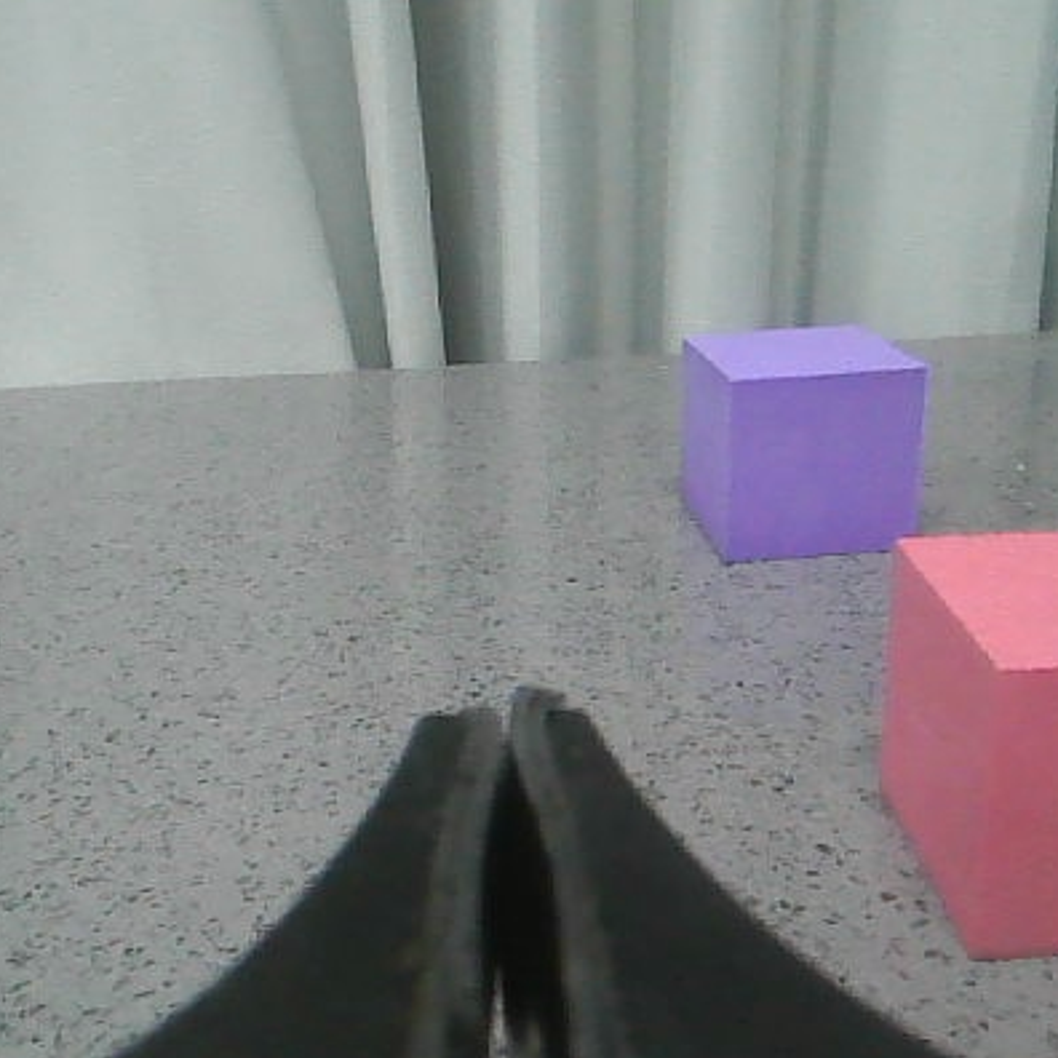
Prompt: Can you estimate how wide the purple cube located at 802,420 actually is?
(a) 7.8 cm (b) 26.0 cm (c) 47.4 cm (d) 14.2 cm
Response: a

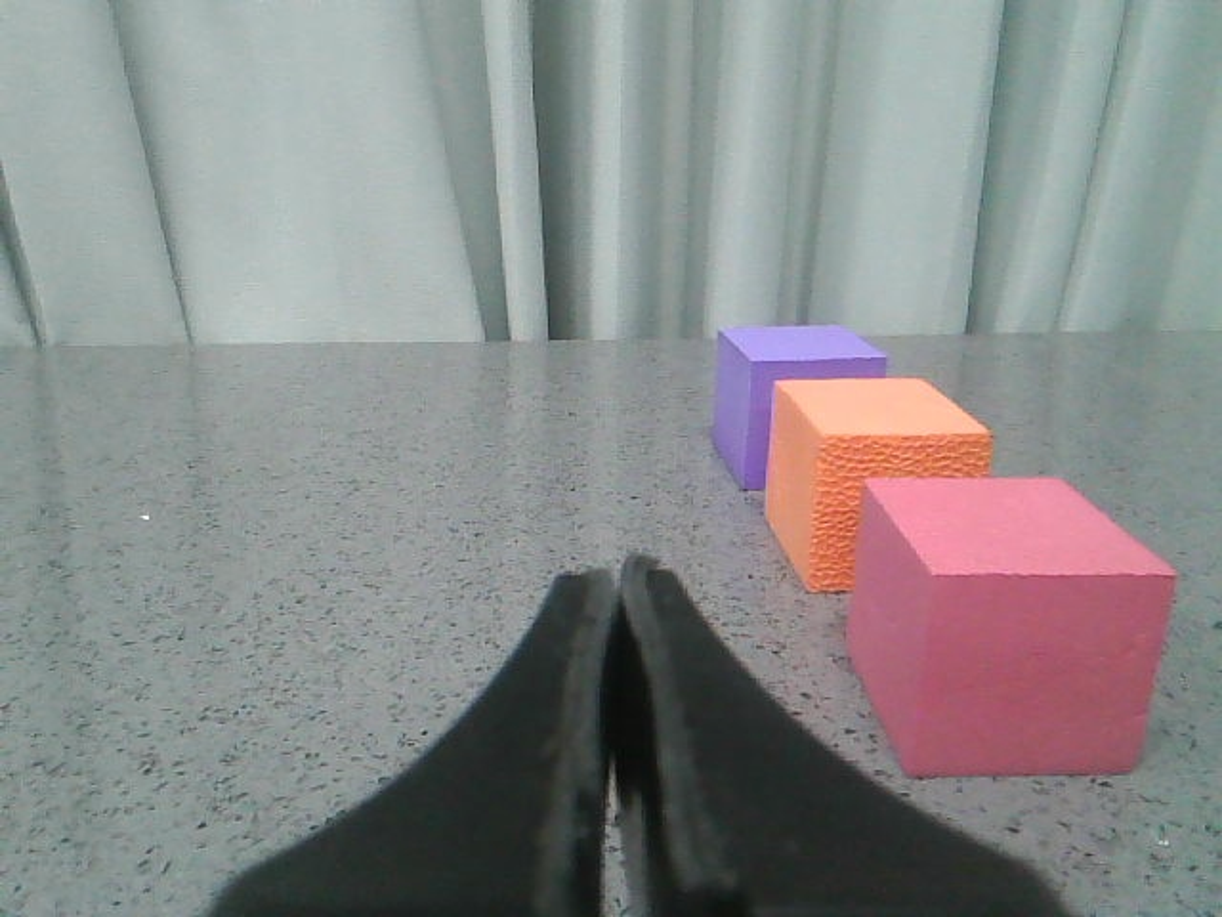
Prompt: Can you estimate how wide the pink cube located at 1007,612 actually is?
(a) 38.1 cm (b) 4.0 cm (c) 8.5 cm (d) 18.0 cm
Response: c

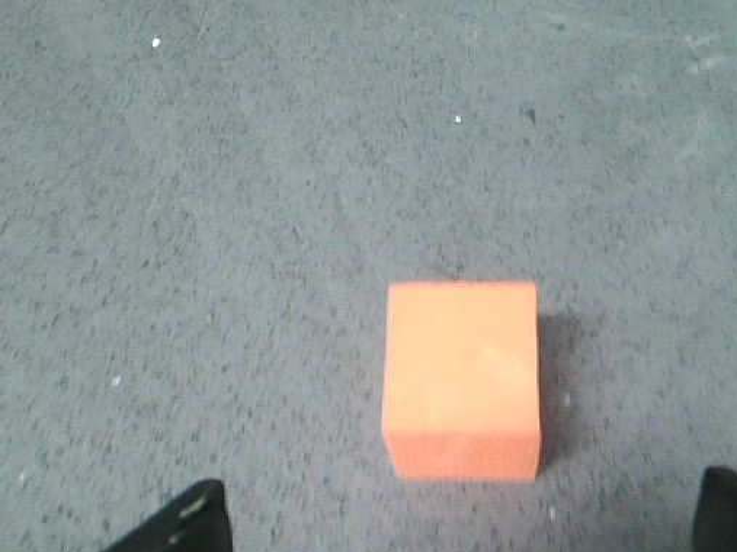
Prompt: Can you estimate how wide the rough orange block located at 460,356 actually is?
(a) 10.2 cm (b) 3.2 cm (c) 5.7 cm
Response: c

